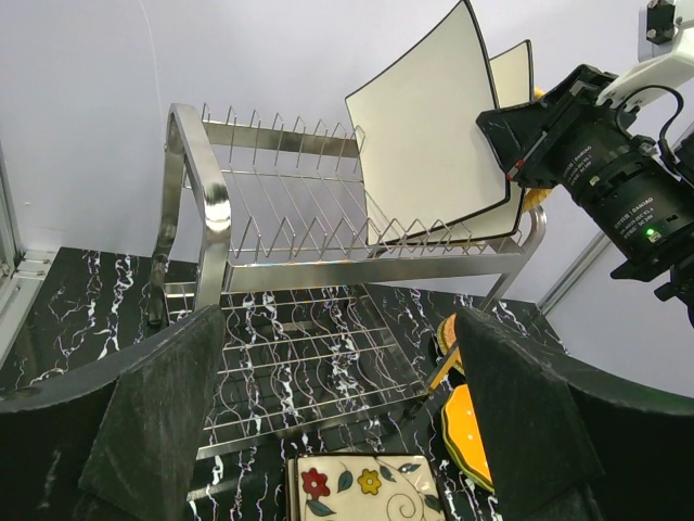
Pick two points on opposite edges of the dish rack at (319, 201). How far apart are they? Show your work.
Physical span ≈ 44.1 cm
Edge pixels: (327, 425), (361, 131)
Span in pixels = sqrt((361 - 327)^2 + (425 - 131)^2) = 296 px
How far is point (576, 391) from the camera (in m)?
0.077
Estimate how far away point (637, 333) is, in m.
0.898
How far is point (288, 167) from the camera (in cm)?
72.7
